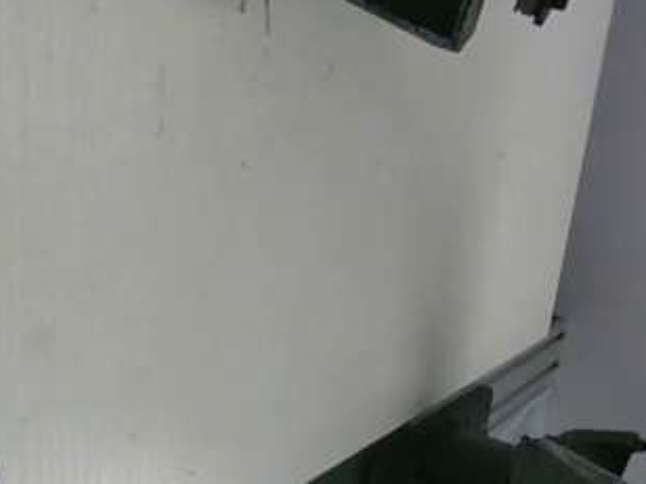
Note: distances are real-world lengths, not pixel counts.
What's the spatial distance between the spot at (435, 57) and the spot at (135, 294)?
0.261 meters

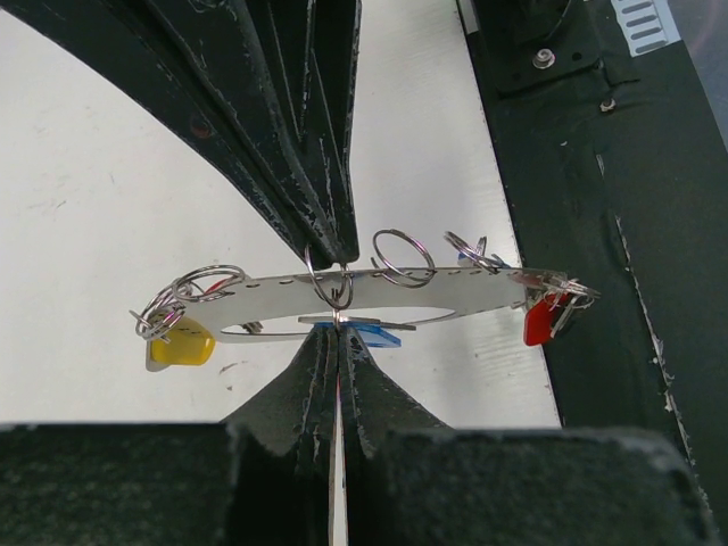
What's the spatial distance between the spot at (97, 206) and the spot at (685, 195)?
0.480 meters

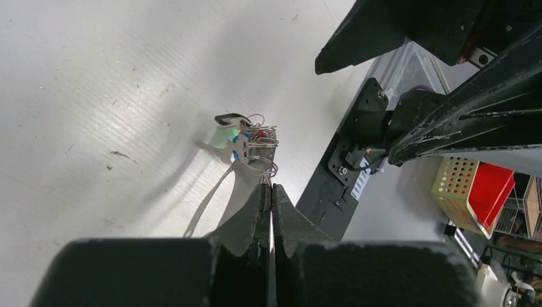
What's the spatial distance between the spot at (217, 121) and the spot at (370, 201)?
0.338 meters

